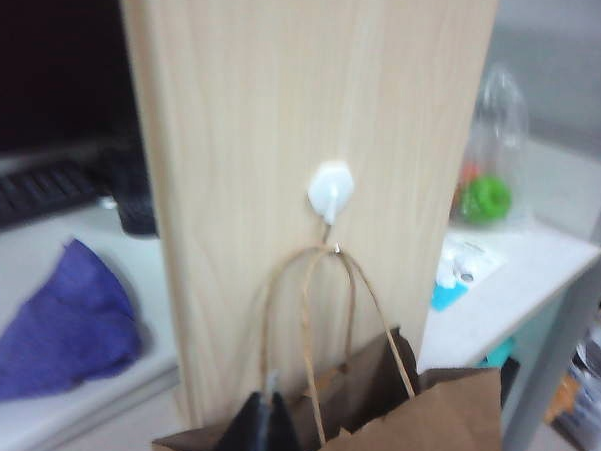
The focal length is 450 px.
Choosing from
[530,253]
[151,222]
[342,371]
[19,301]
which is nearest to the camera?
[342,371]

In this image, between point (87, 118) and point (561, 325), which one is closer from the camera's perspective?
point (87, 118)

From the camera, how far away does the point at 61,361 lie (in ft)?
1.264

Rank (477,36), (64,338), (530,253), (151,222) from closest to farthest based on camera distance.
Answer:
1. (477,36)
2. (64,338)
3. (151,222)
4. (530,253)

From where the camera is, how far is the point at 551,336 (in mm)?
836

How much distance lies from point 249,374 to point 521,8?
743 millimetres

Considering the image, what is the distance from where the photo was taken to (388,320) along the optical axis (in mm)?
361

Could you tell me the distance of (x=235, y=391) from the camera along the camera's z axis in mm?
307

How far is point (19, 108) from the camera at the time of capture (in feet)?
1.908

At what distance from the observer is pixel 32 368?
38.1 centimetres

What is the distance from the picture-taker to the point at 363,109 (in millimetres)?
260

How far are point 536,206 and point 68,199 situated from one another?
0.745 meters

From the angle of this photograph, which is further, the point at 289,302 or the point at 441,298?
the point at 441,298

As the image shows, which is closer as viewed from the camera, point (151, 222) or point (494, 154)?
point (151, 222)

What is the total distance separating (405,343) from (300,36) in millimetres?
252

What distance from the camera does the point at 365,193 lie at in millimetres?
289

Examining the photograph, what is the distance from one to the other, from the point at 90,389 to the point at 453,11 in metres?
0.402

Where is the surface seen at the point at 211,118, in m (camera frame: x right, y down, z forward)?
(-0.042, -0.051, 0.218)

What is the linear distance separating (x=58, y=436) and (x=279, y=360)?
0.721ft

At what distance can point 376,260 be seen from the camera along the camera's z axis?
322mm

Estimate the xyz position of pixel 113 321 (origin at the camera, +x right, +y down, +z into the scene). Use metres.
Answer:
(-0.169, 0.087, 0.418)

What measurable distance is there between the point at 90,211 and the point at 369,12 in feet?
1.741

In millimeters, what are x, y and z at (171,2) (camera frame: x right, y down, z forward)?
(-53, -92, 189)
